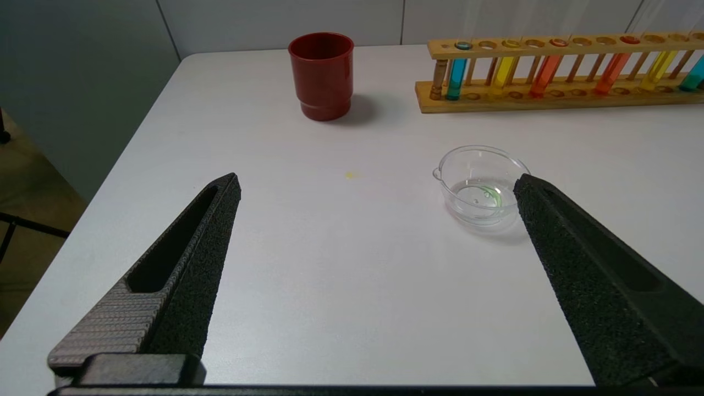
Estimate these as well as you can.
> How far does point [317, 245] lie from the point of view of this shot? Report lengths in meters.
0.345 m.
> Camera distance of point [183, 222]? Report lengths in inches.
3.8 in.
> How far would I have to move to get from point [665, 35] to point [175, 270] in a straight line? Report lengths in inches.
23.9 in.
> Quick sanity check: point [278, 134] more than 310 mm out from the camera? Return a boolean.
True
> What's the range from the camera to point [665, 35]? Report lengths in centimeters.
44.1 cm.
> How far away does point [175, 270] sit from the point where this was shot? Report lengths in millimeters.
82 mm.
